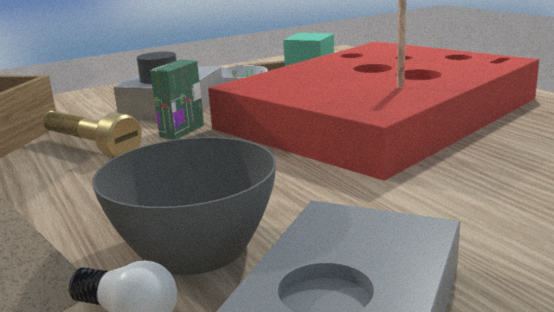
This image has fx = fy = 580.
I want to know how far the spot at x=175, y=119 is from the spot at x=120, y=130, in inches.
1.9
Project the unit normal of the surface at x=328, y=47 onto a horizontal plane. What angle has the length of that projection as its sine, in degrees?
90
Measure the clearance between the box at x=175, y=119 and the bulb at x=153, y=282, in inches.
8.0
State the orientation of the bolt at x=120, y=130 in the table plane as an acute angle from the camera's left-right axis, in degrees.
35
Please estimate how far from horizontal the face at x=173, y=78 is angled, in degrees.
90
